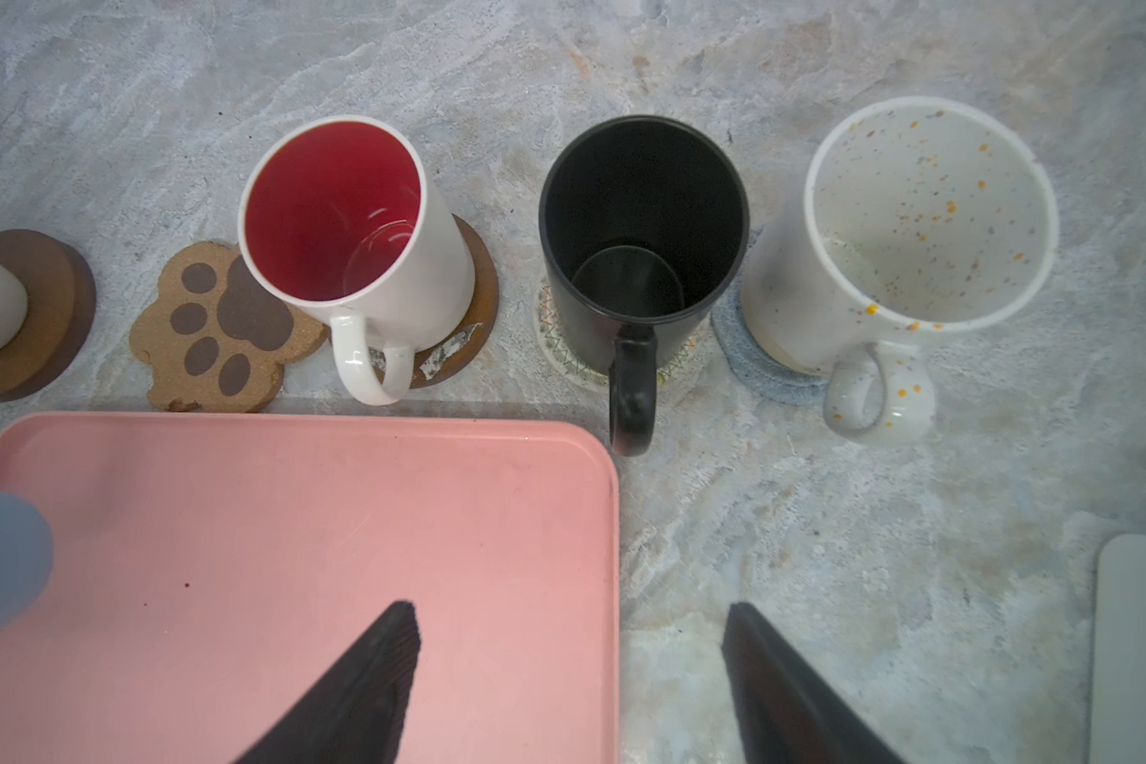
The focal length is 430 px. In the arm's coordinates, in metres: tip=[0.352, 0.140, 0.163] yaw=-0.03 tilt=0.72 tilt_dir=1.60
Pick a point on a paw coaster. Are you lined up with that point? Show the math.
Paw coaster: pixel (218, 338)
Where the gripper would land if lowered vertically: (592, 550)
Error right in the picture ≈ -0.244 m
Error up in the picture ≈ 0.119 m
Picture right, in the arm's axes = (cos(yaw), sin(yaw)) = (cos(-0.03), sin(-0.03)) = (1.000, -0.030)
Picture up, in the arm's axes = (-sin(yaw), cos(yaw)) = (0.030, 1.000)
Move = error right × picture right + error up × picture up = -0.244 × (1.000, -0.030) + 0.119 × (0.030, 1.000) = (-0.240, 0.126) m
New position = tip + move = (0.352, 0.140) + (-0.240, 0.126) = (0.112, 0.266) m
Distance to move = √((-0.240)² + 0.126²) = 0.271 m
Lined up (within 0.02 m)? 0.271 ≥ 0.02, so no
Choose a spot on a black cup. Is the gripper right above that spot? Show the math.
Black cup: pixel (643, 202)
Where the gripper would land if lowered vertically: (592, 550)
Error right in the picture ≈ 0.028 m
Error up in the picture ≈ 0.165 m
Picture right, in the arm's axes = (cos(yaw), sin(yaw)) = (cos(-0.03), sin(-0.03)) = (1.000, -0.030)
Picture up, in the arm's axes = (-sin(yaw), cos(yaw)) = (0.030, 1.000)
Move = error right × picture right + error up × picture up = 0.028 × (1.000, -0.030) + 0.165 × (0.030, 1.000) = (0.033, 0.164) m
New position = tip + move = (0.352, 0.140) + (0.033, 0.164) = (0.385, 0.304) m
Distance to move = √(0.033² + 0.164²) = 0.167 m
Lined up (within 0.02 m)? 0.167 ≥ 0.02, so no
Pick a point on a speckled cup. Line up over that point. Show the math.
Speckled cup: pixel (906, 247)
Where the gripper would land if lowered vertically: (592, 550)
Error right in the picture ≈ 0.166 m
Error up in the picture ≈ 0.147 m
Picture right, in the arm's axes = (cos(yaw), sin(yaw)) = (cos(-0.03), sin(-0.03)) = (1.000, -0.030)
Picture up, in the arm's axes = (-sin(yaw), cos(yaw)) = (0.030, 1.000)
Move = error right × picture right + error up × picture up = 0.166 × (1.000, -0.030) + 0.147 × (0.030, 1.000) = (0.170, 0.142) m
New position = tip + move = (0.352, 0.140) + (0.170, 0.142) = (0.522, 0.282) m
Distance to move = √(0.170² + 0.142²) = 0.222 m
Lined up before the move (within 0.02 m)? 0.222 ≥ 0.02, so no
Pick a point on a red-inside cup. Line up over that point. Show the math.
Red-inside cup: pixel (333, 195)
Where the gripper would land if lowered vertically: (592, 550)
Error right in the picture ≈ -0.136 m
Error up in the picture ≈ 0.171 m
Picture right, in the arm's axes = (cos(yaw), sin(yaw)) = (cos(-0.03), sin(-0.03)) = (1.000, -0.030)
Picture up, in the arm's axes = (-sin(yaw), cos(yaw)) = (0.030, 1.000)
Move = error right × picture right + error up × picture up = -0.136 × (1.000, -0.030) + 0.171 × (0.030, 1.000) = (-0.131, 0.175) m
New position = tip + move = (0.352, 0.140) + (-0.131, 0.175) = (0.221, 0.315) m
Distance to move = √((-0.131)² + 0.175²) = 0.219 m
Lined up before the move (within 0.02 m)? 0.219 ≥ 0.02, so no
